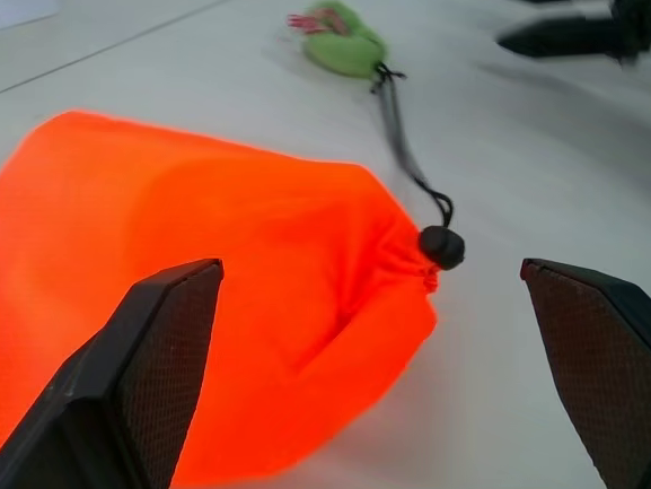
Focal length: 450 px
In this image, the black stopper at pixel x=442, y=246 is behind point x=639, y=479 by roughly 8.7 centimetres.
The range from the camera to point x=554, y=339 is 8.9 centimetres.
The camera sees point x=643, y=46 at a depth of 26.5 centimetres.
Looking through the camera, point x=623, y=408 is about 6.8 centimetres away.
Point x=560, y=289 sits 8.7 centimetres from the camera.
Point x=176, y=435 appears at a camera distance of 7.5 centimetres.
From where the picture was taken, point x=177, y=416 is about 7.6 centimetres away.
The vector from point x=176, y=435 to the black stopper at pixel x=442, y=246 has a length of 10.4 centimetres.
